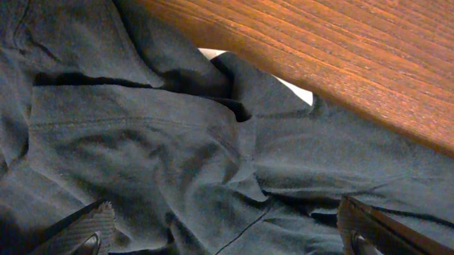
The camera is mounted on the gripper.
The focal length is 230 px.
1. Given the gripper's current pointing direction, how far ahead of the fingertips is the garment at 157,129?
7.3 cm
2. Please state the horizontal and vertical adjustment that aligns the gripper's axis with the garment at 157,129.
4.9 cm to the left, 0.0 cm up
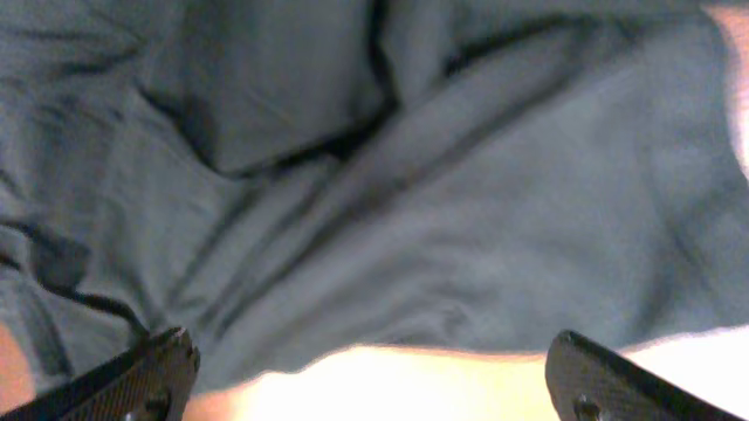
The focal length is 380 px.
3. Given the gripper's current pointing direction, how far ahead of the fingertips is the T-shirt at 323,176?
14.8 cm
